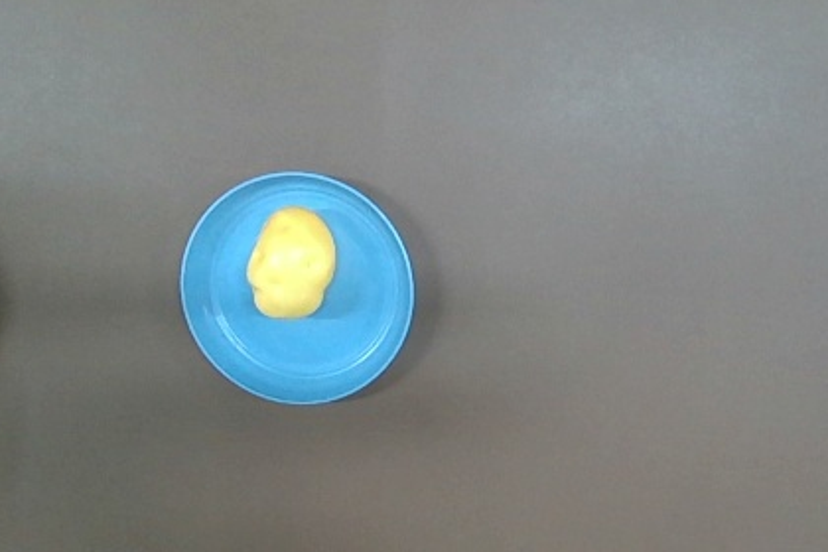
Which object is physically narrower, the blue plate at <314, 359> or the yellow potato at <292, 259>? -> yellow potato
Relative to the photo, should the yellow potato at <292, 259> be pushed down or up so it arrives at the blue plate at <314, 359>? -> down
